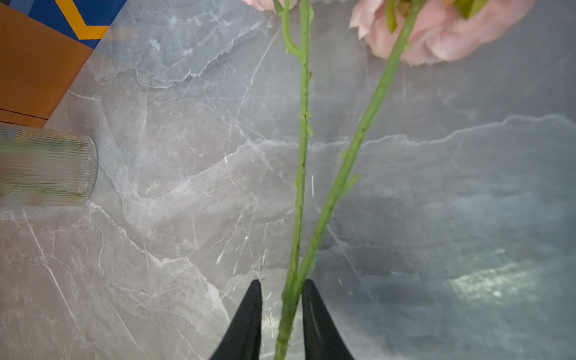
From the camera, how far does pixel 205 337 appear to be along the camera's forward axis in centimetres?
14.8

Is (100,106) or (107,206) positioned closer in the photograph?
(107,206)

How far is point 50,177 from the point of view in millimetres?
223

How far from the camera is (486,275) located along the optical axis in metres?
0.082

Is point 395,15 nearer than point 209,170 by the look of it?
Yes

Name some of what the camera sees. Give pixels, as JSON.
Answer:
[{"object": "clear ribbed glass vase", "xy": [46, 168]}]

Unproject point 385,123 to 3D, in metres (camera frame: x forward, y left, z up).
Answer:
(0.104, -0.054, 0.024)

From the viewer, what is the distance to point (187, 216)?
16.7 cm

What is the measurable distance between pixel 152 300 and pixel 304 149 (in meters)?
0.185

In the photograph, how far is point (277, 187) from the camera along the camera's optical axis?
0.427 ft

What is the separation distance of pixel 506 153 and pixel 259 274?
0.136m

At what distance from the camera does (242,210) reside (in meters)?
0.141

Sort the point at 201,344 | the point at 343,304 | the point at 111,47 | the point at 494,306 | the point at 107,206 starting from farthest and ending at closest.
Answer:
the point at 111,47 > the point at 107,206 > the point at 201,344 > the point at 343,304 > the point at 494,306

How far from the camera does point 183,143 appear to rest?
0.177 metres

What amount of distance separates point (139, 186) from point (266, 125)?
15.5 centimetres

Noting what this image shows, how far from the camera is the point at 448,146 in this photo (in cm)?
9.1

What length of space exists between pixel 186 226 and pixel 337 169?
13.0cm

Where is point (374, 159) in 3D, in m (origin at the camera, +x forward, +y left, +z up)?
(0.105, -0.048, 0.007)
